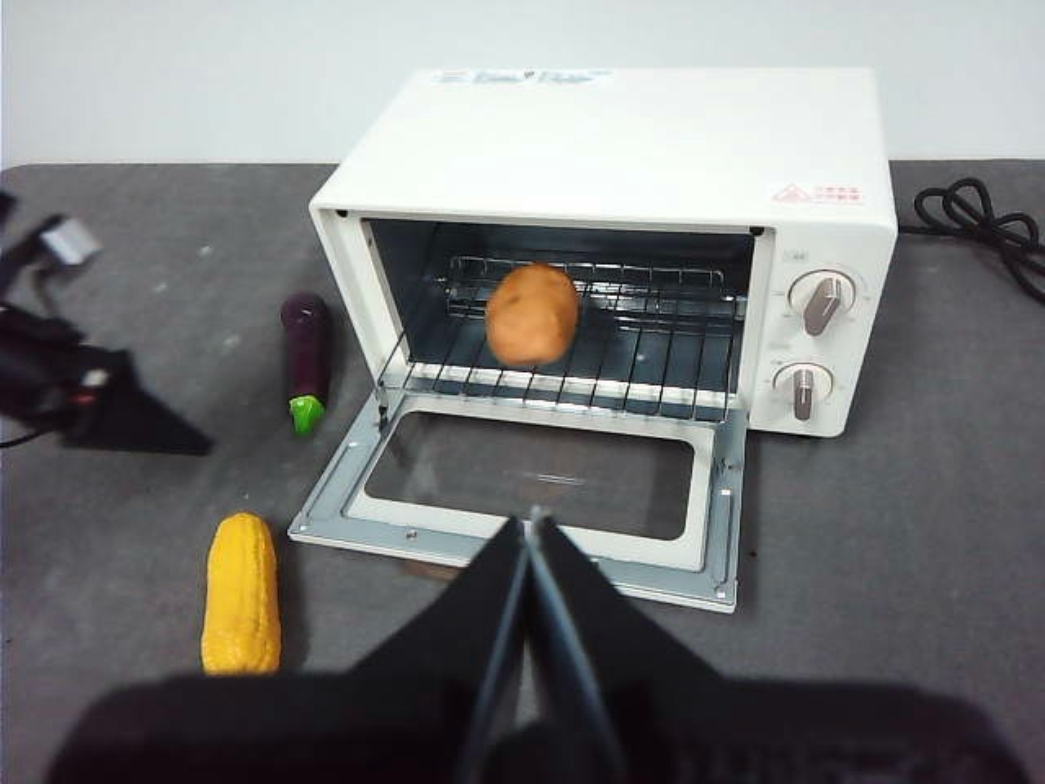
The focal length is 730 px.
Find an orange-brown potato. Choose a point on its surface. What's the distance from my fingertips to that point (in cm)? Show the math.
Where the fingertips would meet: pixel (535, 531), depth: about 13.4 cm
Orange-brown potato: pixel (534, 312), depth: about 49.4 cm
Ahead = object depth - fingertip depth = 49.4 - 13.4 = 36.0 cm
Right of the fingertips: about -0.1 cm
Down from the fingertips: about -7.8 cm
Straight-line distance = sqrt(ahead^2 + right^2 + down^2) = sqrt(36.0^2 + (-0.1)^2 + (-7.8)^2) = 36.8 cm
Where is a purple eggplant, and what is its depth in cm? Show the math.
Location: (304, 358)
Edges: (285, 364), (332, 362)
Size in pixels = sqrt((332 - 285)^2 + (364 - 362)^2) = 47 px
Real size: about 4.0 cm
Depth = focal length * real size / size in pixels = 730 * 4.0 / 47 = 62.1 cm
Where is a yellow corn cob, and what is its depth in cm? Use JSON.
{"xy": [240, 593], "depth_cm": 47.0}
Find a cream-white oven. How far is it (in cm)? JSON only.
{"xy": [653, 131], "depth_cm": 50.3}
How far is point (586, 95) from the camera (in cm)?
55.3
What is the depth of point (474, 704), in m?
0.07
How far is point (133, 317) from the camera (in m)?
0.75
